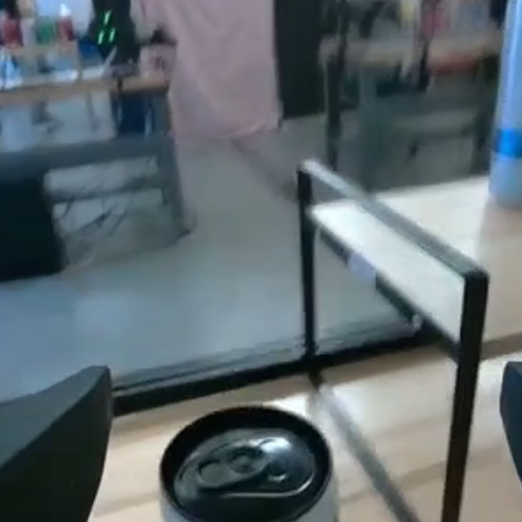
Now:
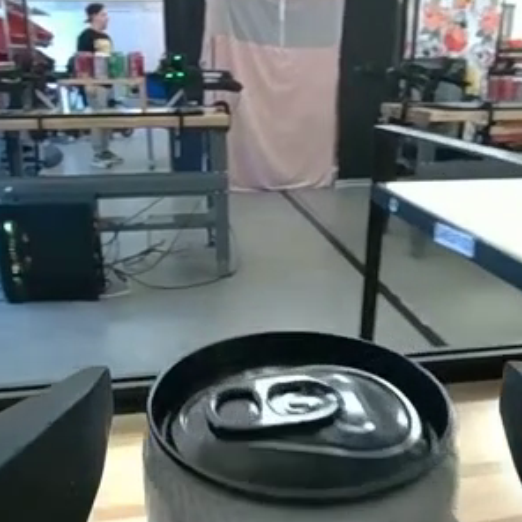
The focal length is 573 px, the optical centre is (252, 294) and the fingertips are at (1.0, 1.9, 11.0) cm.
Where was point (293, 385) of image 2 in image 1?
[242, 450]
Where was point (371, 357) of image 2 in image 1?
[287, 421]
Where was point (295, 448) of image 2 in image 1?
[245, 495]
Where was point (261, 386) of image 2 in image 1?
[224, 453]
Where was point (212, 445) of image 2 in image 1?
[199, 500]
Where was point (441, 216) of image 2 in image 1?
[353, 249]
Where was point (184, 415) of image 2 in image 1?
[180, 478]
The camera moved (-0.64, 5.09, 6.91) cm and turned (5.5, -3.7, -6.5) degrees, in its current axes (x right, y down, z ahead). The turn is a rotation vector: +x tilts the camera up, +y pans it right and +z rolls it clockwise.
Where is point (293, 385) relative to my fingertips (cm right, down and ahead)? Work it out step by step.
Match in image 1: (242, 450)
Lens distortion: small
Without the rotation = (242, 450) rotated by (-5.5, 3.7, 6.5) degrees = (258, 511)
Shift in y = 511 - 385 = 126 px
Pixels from centre = 511 - 294 = 217 px
Depth = (focal length * move down - pixels from centre * move ahead) / shift = (573 * 5.09 - 217 * 6.91) / 126 = (2916.57 - 1499.47) / 126 = 1417.1 / 126 = 11.2 cm
Right of the camera = (x - centre x) * depth / focal length = (293 - 252) * 11.2 / 573 = 0.8 cm
Down from the camera = (y - centre y) * depth / focal length = (385 - 294) * 11.2 / 573 = 1.8 cm
Offset = (right, down, depth) - fingertips = (0.8, 1.8, 11.2) - (1.0, 1.9, 11.0) = (-0.2, -0.1, 0.2) cm
Would closing now pinch that exact spot? yes
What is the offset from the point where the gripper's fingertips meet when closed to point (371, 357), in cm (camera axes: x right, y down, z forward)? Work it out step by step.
Match in image 1: (287, 421)
Lens distortion: small
Without the rotation = (287, 421) rotated by (-5.5, 3.7, 6.5) degrees = (307, 486)
Shift in y = 486 - 357 = 129 px
Pixels from centre = 486 - 294 = 192 px
Depth = (focal length * move down - pixels from centre * move ahead) / shift = (573 * 5.09 - 192 * 6.91) / 129 = (2916.57 - 1326.72) / 129 = 1589.85 / 129 = 12.3 cm
Right of the camera = (x - centre x) * depth / focal length = (371 - 252) * 12.3 / 573 = 2.6 cm
Down from the camera = (y - centre y) * depth / focal length = (357 - 294) * 12.3 / 573 = 1.4 cm
Offset = (right, down, depth) - fingertips = (2.6, 1.4, 12.3) - (1.0, 1.9, 11.0) = (1.6, -0.5, 1.3) cm
Would closing now pinch that exact spot? maybe
